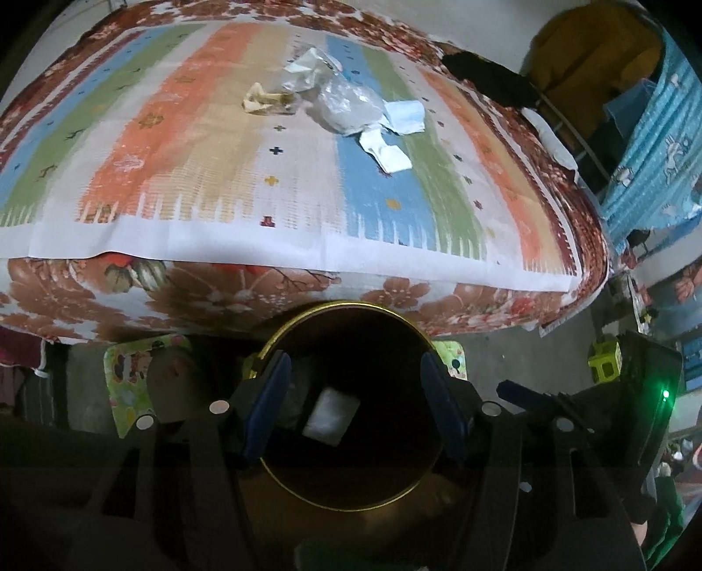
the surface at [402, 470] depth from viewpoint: 28.1 cm.
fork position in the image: Not in view.
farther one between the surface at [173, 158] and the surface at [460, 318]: The surface at [460, 318].
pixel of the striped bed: [220, 176]
